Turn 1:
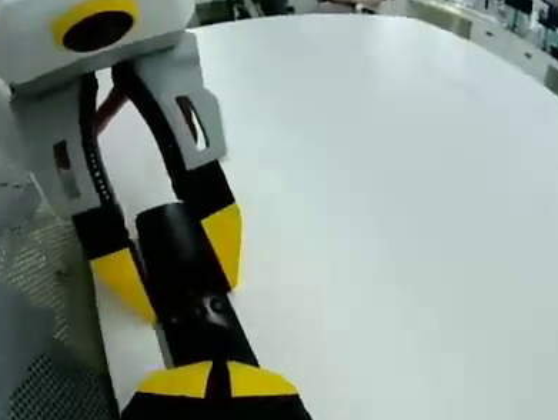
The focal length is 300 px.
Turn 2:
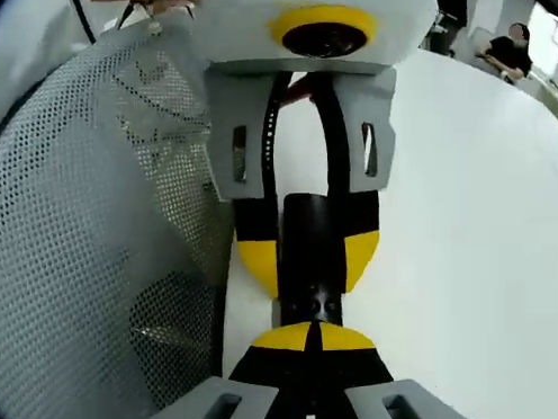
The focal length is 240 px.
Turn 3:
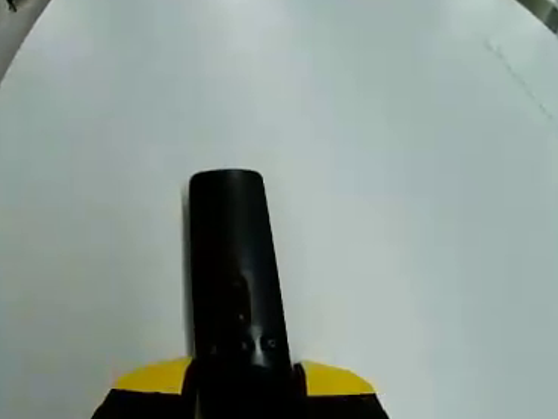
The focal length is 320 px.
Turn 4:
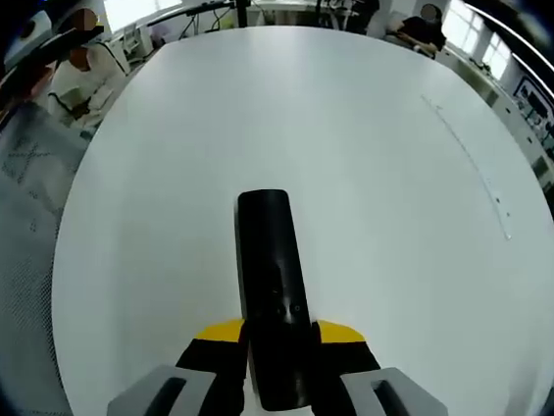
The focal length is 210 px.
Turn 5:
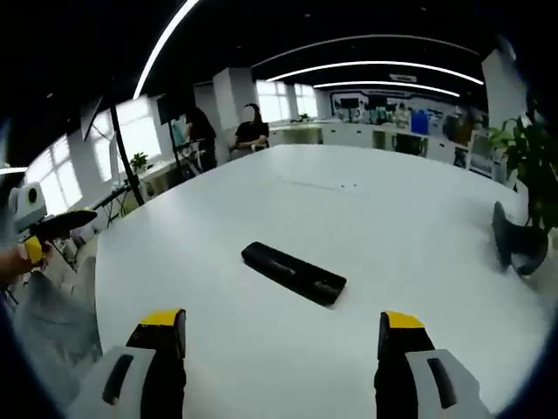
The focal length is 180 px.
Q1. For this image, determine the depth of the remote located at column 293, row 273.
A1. 21.8 cm.

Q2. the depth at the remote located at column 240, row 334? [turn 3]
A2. 10.8 cm.

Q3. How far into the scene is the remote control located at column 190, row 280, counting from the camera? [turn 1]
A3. 14.8 cm.

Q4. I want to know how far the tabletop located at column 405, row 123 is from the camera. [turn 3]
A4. 21.0 cm.

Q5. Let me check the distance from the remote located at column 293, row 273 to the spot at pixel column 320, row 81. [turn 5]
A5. 546.1 cm.

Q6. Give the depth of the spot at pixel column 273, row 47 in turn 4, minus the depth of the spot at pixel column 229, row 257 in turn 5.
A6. 5.9 cm.

